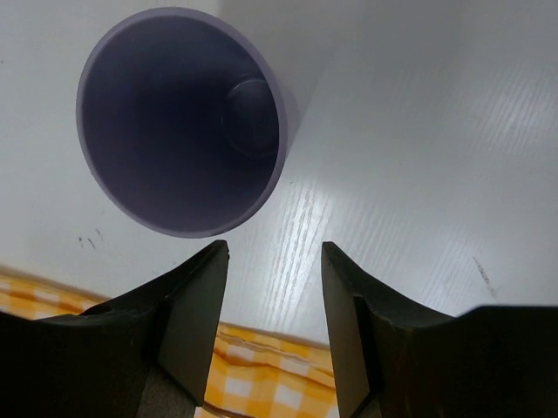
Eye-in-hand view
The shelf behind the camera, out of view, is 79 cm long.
(1) How far into the scene is the lilac cup located at (179, 122), counting from the camera? Roughly is fine.
Solution: 20 cm
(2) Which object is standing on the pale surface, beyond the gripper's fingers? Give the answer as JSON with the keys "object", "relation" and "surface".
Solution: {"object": "purple cup", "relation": "on", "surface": "pale tabletop"}
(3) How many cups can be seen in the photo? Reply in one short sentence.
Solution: There is one cup.
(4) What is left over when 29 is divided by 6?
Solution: A remainder of 5
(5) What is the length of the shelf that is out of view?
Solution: 79 cm
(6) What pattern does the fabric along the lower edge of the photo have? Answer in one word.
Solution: Checked
